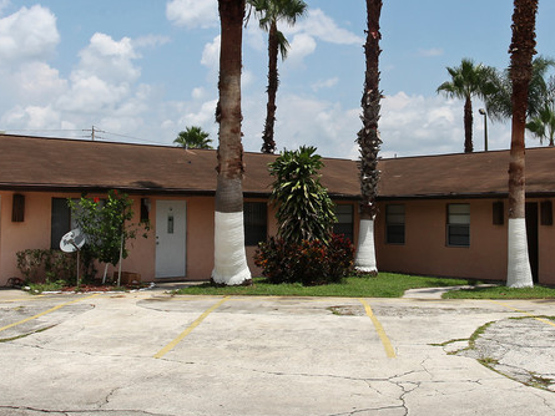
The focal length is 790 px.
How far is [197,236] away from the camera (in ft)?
72.1

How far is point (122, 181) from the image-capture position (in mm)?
20203

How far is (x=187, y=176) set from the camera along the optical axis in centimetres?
2203

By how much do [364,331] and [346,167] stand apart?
54.0ft

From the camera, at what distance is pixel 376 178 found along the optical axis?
2133cm

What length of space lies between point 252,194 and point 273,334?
1014 centimetres

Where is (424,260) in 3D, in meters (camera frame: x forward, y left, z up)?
(24.04, -4.52, -1.60)

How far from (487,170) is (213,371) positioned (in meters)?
16.0

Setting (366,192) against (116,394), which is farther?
(366,192)

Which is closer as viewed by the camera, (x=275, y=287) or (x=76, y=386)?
(x=76, y=386)

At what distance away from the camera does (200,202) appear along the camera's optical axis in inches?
863

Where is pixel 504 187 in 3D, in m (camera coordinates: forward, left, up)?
(21.03, -6.19, 0.56)

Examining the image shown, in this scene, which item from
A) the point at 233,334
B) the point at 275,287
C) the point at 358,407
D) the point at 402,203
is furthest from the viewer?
the point at 402,203

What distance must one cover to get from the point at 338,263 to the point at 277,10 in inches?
729

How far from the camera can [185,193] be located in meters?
20.6

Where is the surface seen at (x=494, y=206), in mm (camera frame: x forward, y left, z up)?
(21779, -6107, 52)

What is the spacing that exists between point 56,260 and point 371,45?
31.6 ft

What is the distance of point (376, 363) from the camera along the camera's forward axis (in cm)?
999

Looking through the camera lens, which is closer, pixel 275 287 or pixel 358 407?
pixel 358 407

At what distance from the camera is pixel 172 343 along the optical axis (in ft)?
37.7

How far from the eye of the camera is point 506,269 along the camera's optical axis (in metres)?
20.9

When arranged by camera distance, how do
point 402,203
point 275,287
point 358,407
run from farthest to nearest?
point 402,203, point 275,287, point 358,407

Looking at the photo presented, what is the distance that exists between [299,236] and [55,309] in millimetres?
6612
